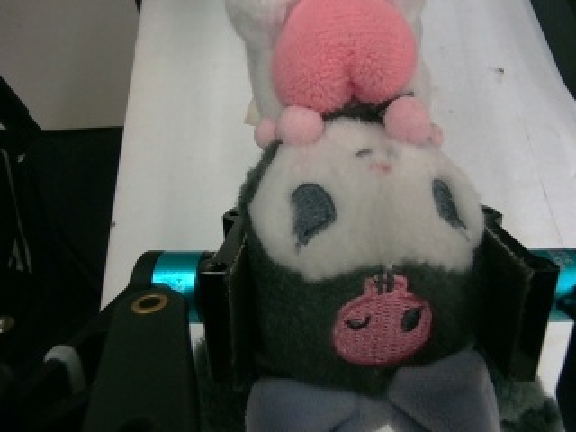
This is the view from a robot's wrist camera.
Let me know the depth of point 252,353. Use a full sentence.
Point 252,353 appears at a camera distance of 0.071 metres.

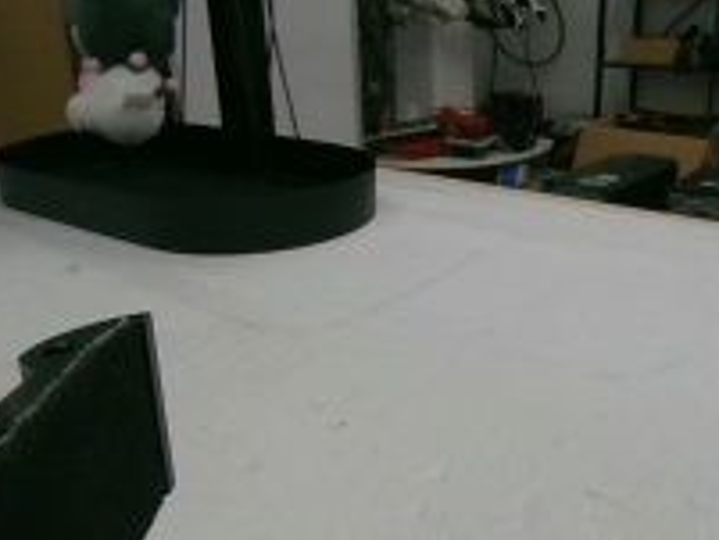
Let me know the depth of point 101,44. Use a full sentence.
Point 101,44 appears at a camera distance of 0.552 metres.

